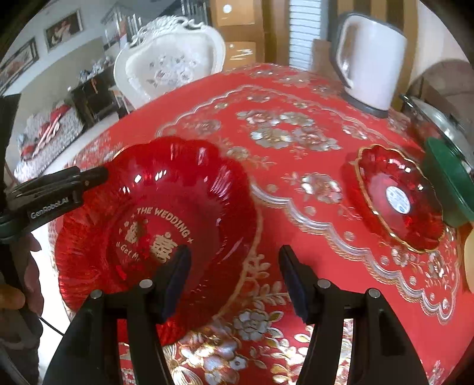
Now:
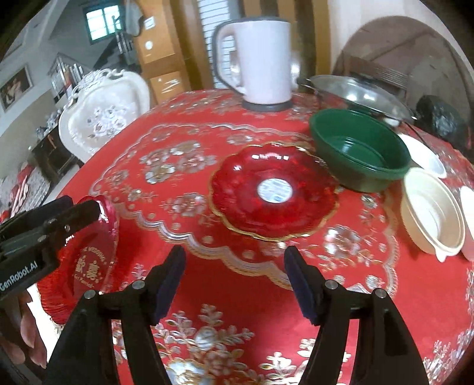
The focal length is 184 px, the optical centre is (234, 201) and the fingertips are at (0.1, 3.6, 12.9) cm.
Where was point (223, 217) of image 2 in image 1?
[378, 215]
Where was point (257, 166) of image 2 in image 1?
[384, 169]
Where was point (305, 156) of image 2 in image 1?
[419, 176]
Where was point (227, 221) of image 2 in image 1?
[384, 222]
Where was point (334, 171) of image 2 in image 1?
[437, 199]
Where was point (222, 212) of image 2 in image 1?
[375, 208]
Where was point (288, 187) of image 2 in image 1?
[406, 200]
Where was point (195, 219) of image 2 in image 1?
[334, 207]
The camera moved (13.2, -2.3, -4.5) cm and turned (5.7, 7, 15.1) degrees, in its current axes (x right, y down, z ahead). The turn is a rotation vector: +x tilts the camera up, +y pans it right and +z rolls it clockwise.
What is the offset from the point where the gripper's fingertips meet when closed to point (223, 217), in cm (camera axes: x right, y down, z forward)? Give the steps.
Match in image 1: (378, 215)
Lens distortion: too large to triangulate
Depth ≈ 19.1 cm
Right of the camera = (x - centre x) × depth / focal length = (223 - 234) × 19.1 / 184 = -1.1 cm
Down from the camera = (y - centre y) × depth / focal length = (217 - 201) × 19.1 / 184 = 1.7 cm
Offset = (right, down, depth) - fingertips = (-1.1, 1.7, 19.1) - (0.1, 3.6, 12.9) = (-1.2, -1.9, 6.2) cm
Is that point where the fingertips would close? no
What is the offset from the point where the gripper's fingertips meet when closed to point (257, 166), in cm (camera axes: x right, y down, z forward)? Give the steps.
Match in image 1: (384, 169)
Lens distortion: too large to triangulate
Depth ≈ 26.1 cm
Right of the camera = (x - centre x) × depth / focal length = (257 - 234) × 26.1 / 184 = 3.3 cm
Down from the camera = (y - centre y) × depth / focal length = (166 - 201) × 26.1 / 184 = -5.0 cm
Offset = (right, down, depth) - fingertips = (3.3, -5.0, 26.1) - (0.1, 3.6, 12.9) = (3.2, -8.6, 13.2) cm
Is that point where the fingertips would close? no
